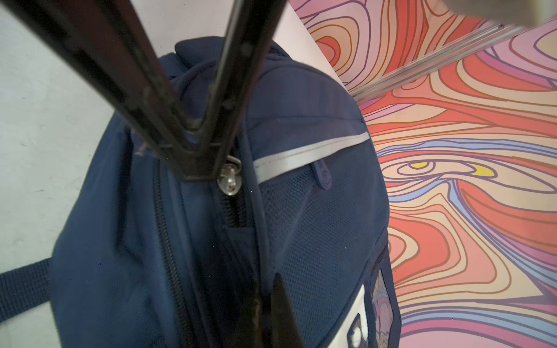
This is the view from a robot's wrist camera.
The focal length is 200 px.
**How far does the camera sit from the metal slider near (x=229, y=181)?
(1) 128 mm
(2) 87 mm**
2

**Measure point (x=440, y=247) to the metal slider near (x=229, y=181), straight line.
(1) 1081 mm
(2) 2356 mm
(3) 227 mm
(4) 496 mm**
4

**Compute the depth difference, point (x=349, y=116) minus the partly open zip near (x=233, y=213).
(1) 120 mm
(2) 205 mm
(3) 350 mm**
1

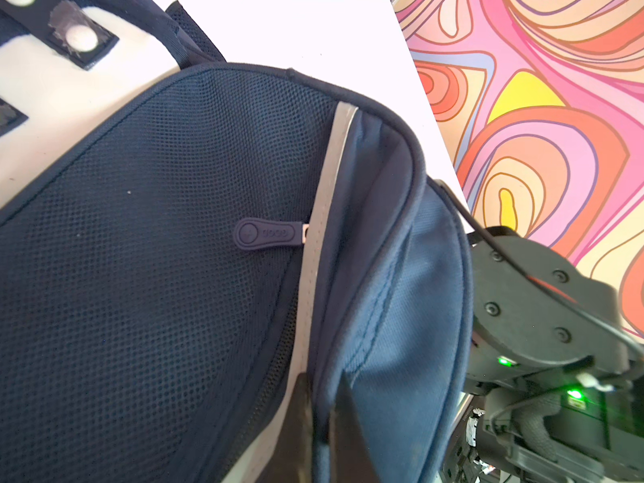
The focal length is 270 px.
**How far does the camera sit from the backpack near (x=128, y=292)?
(1) 114 mm
(2) 59 mm
(3) 31 mm**
1

**Measure the backpack near (x=128, y=292) to point (x=148, y=252), straight line.**
18 mm

**Compute the depth difference, point (x=459, y=72) minus point (x=559, y=42).
(1) 71 mm
(2) 115 mm
(3) 44 mm**
2

